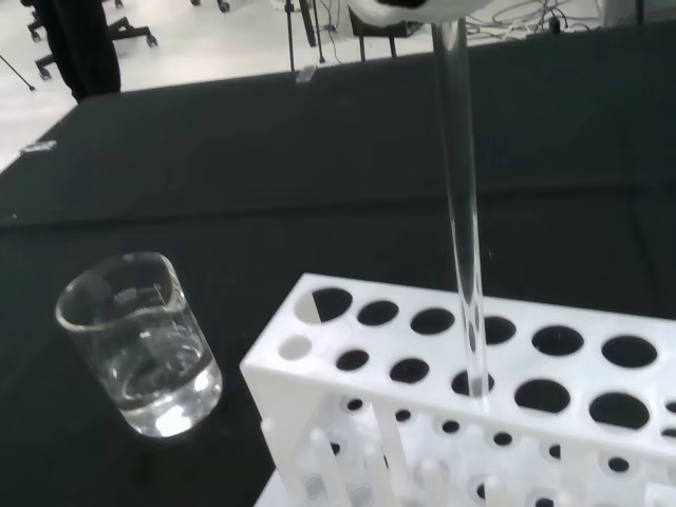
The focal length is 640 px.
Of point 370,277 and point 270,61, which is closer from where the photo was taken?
point 370,277

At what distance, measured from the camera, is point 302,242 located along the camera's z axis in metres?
0.544

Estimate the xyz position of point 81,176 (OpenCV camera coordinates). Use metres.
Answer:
(-0.294, -0.088, 0.739)

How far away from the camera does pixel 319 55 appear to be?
298.9cm

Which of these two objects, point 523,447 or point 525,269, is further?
point 525,269

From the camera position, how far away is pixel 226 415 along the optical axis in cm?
40.8

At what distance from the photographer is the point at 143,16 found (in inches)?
165.90

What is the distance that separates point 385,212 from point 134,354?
257 mm

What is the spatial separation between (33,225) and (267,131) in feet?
0.869

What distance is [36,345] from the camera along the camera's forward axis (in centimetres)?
50.5

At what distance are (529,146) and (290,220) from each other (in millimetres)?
226

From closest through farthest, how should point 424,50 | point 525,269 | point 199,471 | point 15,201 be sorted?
1. point 199,471
2. point 525,269
3. point 15,201
4. point 424,50

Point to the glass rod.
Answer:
[461,211]

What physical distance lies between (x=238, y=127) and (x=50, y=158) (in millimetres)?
242

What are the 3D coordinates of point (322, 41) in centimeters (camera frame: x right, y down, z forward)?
(-8.8, -102.7, 312.0)

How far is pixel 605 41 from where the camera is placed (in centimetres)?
73.1

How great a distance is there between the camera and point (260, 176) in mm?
650

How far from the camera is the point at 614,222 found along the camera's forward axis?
478 millimetres
